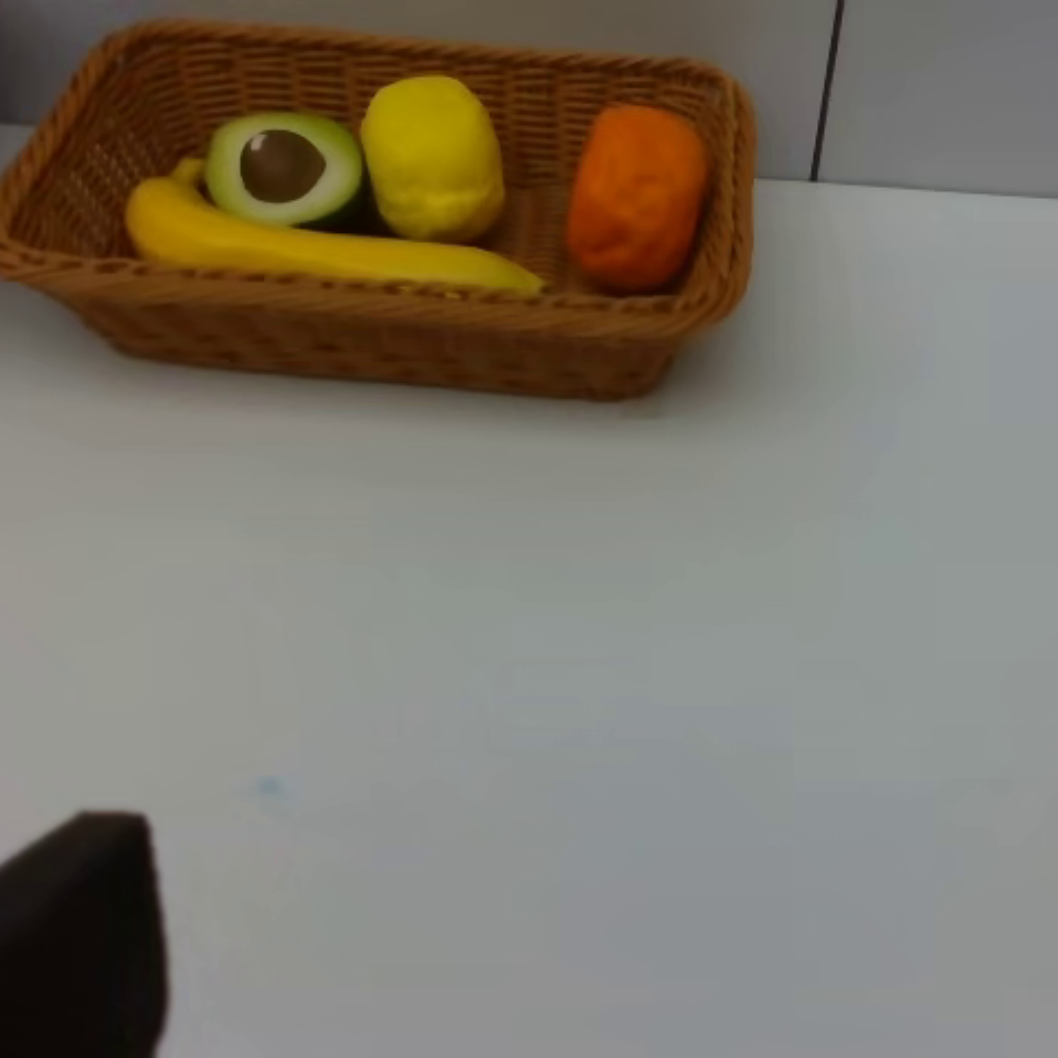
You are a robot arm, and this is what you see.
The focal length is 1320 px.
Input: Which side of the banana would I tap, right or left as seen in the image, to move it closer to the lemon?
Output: Left
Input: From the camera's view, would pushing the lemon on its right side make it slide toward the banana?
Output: Yes
